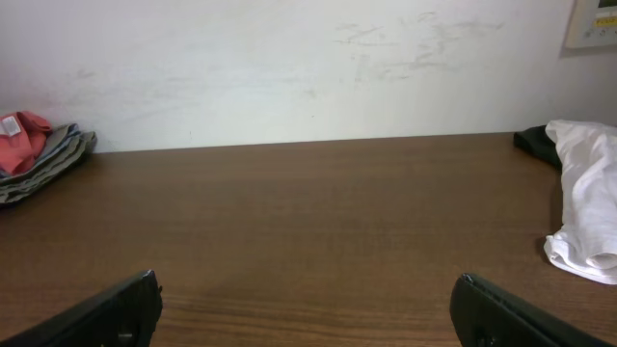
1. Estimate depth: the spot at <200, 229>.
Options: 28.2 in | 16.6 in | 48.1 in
16.6 in
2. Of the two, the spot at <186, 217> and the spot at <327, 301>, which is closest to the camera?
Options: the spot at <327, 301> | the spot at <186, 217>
the spot at <327, 301>
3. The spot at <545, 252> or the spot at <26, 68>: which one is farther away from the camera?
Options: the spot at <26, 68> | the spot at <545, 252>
the spot at <26, 68>
